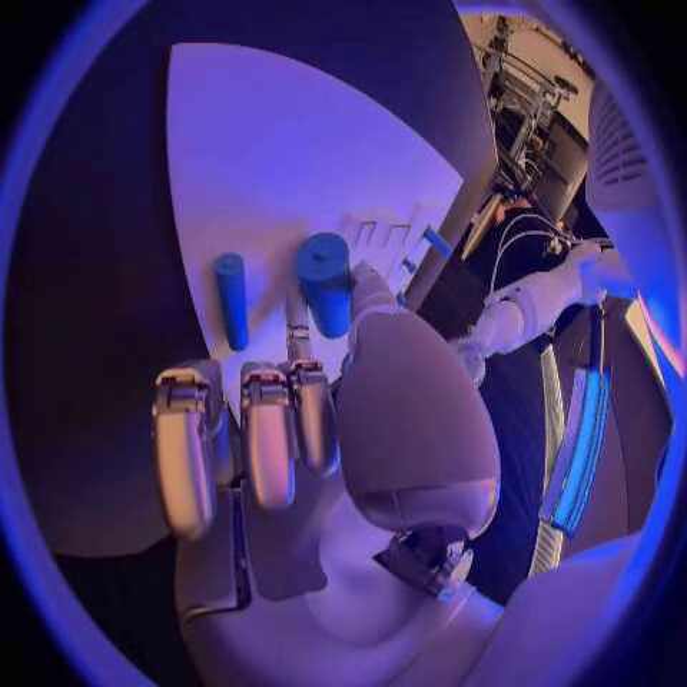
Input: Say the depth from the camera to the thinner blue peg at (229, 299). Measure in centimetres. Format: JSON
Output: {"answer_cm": 9}
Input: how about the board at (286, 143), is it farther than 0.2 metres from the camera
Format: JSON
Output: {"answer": false}
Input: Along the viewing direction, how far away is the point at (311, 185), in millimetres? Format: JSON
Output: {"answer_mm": 96}
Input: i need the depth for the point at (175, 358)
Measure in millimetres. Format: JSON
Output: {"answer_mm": 95}
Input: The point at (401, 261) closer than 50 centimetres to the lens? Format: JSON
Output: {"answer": true}
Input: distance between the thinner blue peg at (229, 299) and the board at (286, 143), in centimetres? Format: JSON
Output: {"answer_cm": 7}
